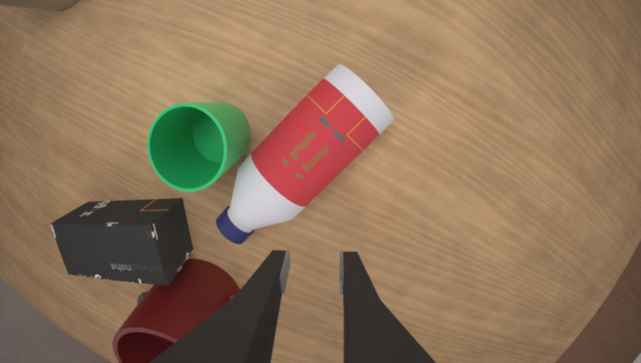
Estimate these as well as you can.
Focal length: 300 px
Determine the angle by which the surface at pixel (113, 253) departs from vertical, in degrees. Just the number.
90
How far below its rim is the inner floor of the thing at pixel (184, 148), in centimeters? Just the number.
7.3
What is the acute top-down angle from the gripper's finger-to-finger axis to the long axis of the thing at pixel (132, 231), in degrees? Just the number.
2
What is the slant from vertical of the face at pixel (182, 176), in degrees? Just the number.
0
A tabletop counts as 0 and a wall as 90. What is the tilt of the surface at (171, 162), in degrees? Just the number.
90
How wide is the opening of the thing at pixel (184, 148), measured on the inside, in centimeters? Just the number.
5.2
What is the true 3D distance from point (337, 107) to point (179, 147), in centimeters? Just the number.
12.5
